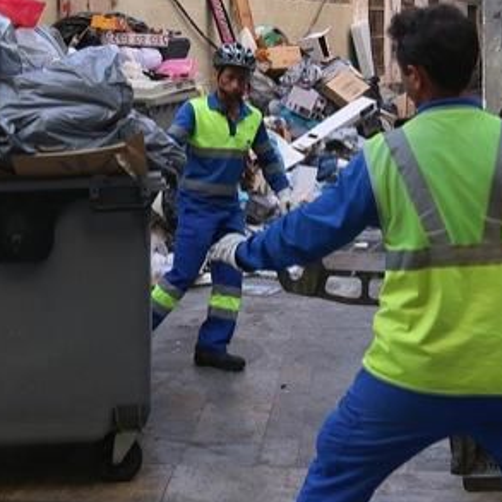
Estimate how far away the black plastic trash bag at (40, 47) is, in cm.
419.5
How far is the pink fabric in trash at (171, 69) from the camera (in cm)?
971.9
